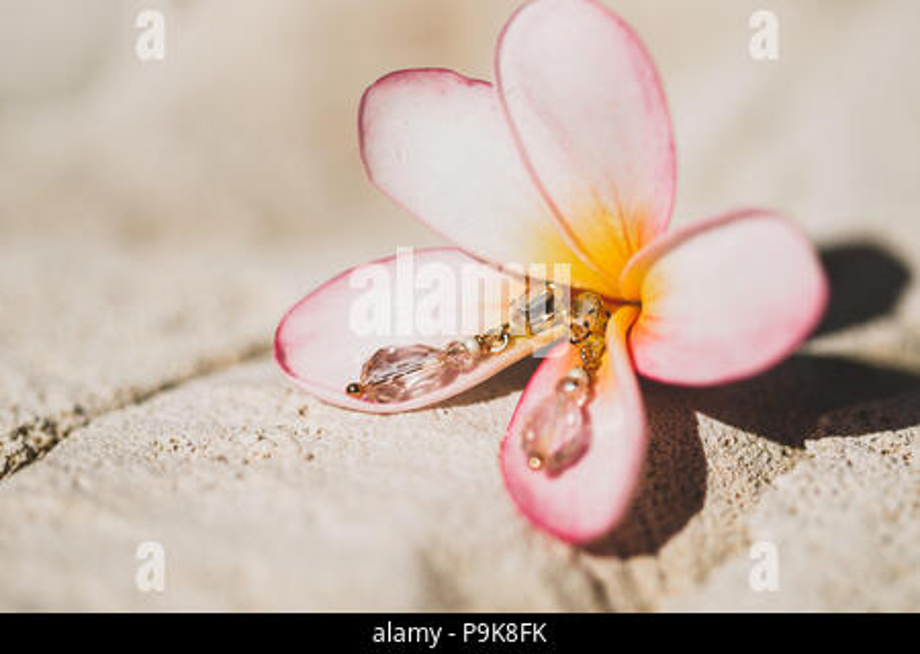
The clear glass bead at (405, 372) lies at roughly 131 millimeters from the camera.
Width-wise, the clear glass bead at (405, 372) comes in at 7 millimeters.
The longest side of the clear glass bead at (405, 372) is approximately 12 millimeters.
